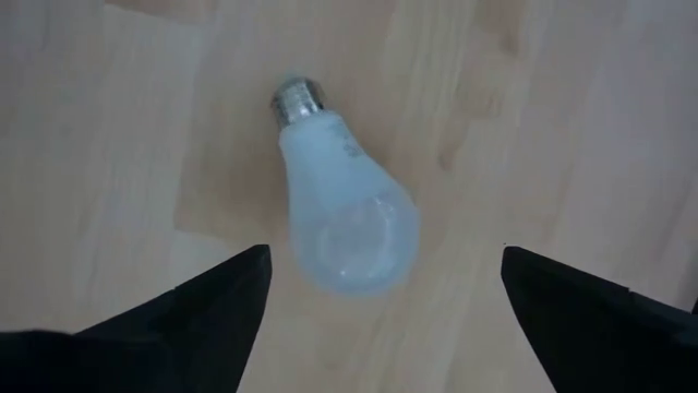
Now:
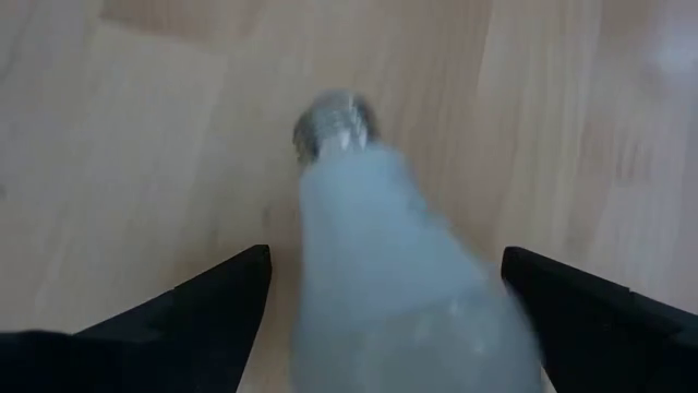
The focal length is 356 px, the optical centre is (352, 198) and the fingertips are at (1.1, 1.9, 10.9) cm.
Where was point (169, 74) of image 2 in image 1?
[163, 49]
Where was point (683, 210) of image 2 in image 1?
[521, 137]
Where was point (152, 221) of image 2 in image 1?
[170, 157]
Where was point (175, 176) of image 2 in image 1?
[180, 125]
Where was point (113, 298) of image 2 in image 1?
[155, 216]
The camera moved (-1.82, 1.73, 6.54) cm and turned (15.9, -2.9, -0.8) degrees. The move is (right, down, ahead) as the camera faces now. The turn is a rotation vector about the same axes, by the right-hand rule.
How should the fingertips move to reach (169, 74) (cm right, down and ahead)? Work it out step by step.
Same point in image 1: (163, 49)
Lens distortion: small
Without the rotation = (163, 49) rotated by (-15.9, 2.9, 0.8) degrees = (199, 155)
Shift in y = 155 − 74 = 81 px
Pixels from centre = 155 − 198 = -43 px
Depth = (focal length × move down − pixels from centre × move ahead) ÷ shift = (356 × 1.73 − (-43) × 6.54) ÷ 81 = (615.88 − (-281.22)) ÷ 81 = 897.1 ÷ 81 = 11.1 cm
Right of the camera = (x − centre x) × depth ÷ focal length = (169 − 352) × 11.1 ÷ 356 = -5.7 cm
Down from the camera = (y − centre y) × depth ÷ focal length = (74 − 198) × 11.1 ÷ 356 = -3.9 cm
Offset = (right, down, depth) − fingertips = (-5.7, -3.9, 11.1) − (1.1, 1.9, 10.9) = (-6.8, -5.8, 0.2) cm
Between the fingers? no
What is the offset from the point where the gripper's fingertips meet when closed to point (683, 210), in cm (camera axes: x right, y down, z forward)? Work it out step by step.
Same point in image 1: (521, 137)
Lens distortion: small
Without the rotation = (521, 137) rotated by (-15.9, 2.9, 0.8) degrees = (542, 239)
Shift in x = 542 − 683 = -141 px
Pixels from centre = 542 − 352 = 190 px
Depth = (focal length × move right − pixels from centre × move ahead) ÷ shift = (356 × (-1.82) − 190 × 6.54) ÷ (-141) = (-647.92 − 1242.6) ÷ (-141) = -1890.52 ÷ (-141) = 13.4 cm
Right of the camera ≈ 12.6 cm
Down from the camera ≈ 0.4 cm
Offset = (right, down, depth) − fingertips = (12.6, 0.4, 13.4) − (1.1, 1.9, 10.9) = (11.5, -1.5, 2.5) cm
Between the fingers? no
